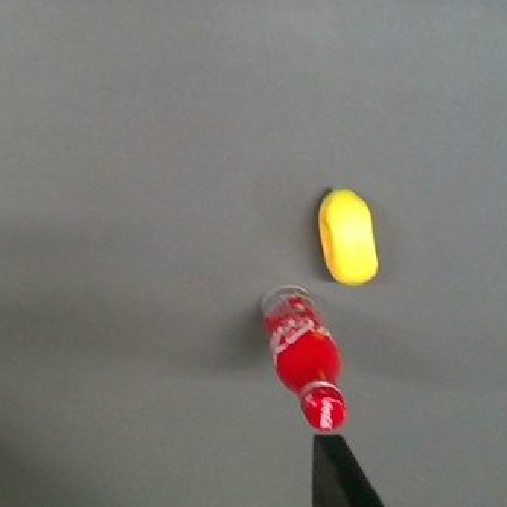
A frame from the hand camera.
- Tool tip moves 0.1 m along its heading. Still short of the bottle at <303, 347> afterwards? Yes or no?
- Yes.
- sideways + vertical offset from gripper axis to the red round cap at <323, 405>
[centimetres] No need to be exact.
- Right by 11 cm and down by 8 cm.
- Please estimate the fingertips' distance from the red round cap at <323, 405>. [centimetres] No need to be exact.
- 26 cm.
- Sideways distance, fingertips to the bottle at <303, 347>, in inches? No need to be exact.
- Right by 4 in.
